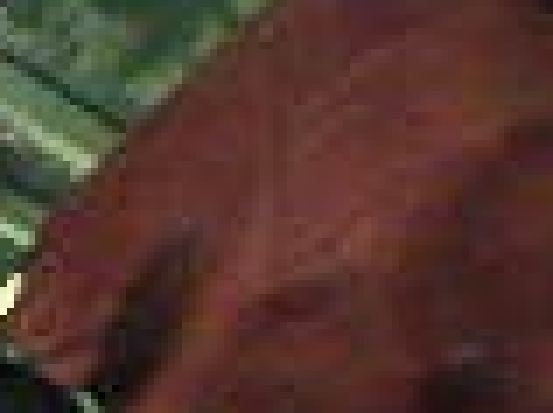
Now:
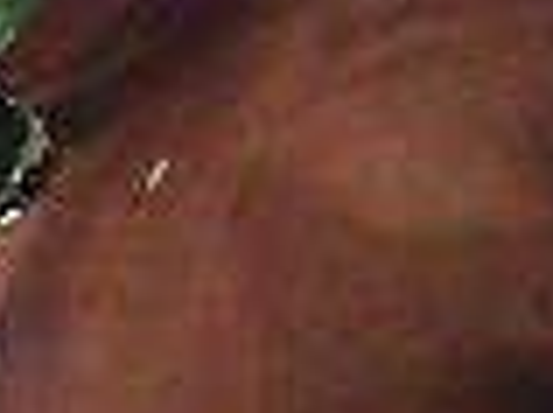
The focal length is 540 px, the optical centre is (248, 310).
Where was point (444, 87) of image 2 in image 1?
[344, 360]
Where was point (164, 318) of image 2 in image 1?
out of view
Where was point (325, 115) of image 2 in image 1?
[288, 384]
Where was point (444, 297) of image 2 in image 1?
out of view
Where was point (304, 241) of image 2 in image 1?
out of view
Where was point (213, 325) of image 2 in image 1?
out of view
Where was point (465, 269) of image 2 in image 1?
out of view
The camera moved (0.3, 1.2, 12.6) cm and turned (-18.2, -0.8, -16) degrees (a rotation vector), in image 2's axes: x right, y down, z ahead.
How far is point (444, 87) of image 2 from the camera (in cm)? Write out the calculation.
Match in image 1: (344, 360)
Lens distortion: too large to triangulate
Estimated depth ~ 12.6 cm
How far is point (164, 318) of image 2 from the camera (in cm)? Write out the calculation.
Match in image 1: out of view, so can't triangulate
Estimated depth ~ 15.5 cm
